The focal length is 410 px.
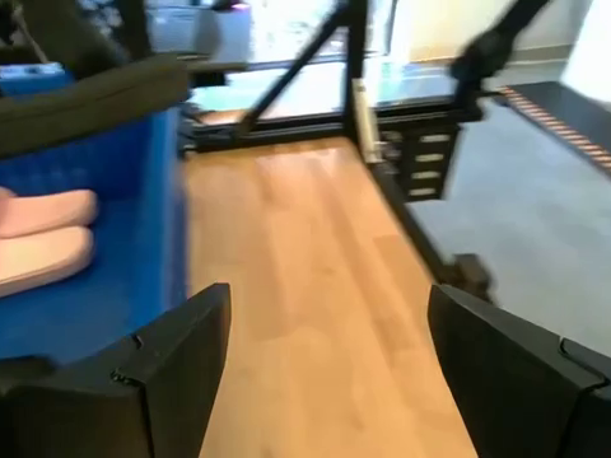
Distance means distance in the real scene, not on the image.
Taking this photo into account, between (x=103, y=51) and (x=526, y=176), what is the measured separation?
2782 millimetres

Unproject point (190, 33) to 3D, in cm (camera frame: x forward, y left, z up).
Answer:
(121.3, 34.5, 58.4)

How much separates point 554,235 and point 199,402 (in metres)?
2.419

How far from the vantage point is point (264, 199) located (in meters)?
0.680

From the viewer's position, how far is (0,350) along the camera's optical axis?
42.5 centimetres

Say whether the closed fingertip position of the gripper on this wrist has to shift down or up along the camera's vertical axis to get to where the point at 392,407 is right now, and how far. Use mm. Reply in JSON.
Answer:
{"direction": "down", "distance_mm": 154}

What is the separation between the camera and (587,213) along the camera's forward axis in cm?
229.2

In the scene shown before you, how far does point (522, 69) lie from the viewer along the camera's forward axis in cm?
404.9

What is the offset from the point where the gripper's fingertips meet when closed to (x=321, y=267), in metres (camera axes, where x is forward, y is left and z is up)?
(0.447, -0.017, -0.032)

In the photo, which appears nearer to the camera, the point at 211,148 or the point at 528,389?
the point at 528,389

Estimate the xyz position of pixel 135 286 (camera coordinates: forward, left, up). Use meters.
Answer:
(0.248, 0.105, -0.036)

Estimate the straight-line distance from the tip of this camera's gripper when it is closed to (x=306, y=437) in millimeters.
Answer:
319

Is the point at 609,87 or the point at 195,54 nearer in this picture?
the point at 195,54

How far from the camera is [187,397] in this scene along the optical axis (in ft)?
0.257

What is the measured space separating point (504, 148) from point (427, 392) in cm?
282.8

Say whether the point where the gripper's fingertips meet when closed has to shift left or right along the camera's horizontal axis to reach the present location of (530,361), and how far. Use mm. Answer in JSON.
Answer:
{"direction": "right", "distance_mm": 33}

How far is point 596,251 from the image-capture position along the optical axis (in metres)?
2.052

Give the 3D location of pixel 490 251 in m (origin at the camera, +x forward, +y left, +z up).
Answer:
(2.032, -0.891, -0.108)

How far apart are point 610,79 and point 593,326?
2.631 metres

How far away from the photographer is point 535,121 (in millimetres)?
3170

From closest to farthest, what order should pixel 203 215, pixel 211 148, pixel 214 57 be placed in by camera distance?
pixel 203 215 → pixel 211 148 → pixel 214 57

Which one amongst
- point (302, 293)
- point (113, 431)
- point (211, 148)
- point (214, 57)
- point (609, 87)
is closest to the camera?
point (113, 431)

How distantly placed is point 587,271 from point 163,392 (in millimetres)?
2293

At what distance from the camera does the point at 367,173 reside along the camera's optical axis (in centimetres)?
74.5

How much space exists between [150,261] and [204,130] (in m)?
0.608

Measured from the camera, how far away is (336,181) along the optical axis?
72.4 centimetres

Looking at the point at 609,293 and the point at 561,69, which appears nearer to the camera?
the point at 609,293
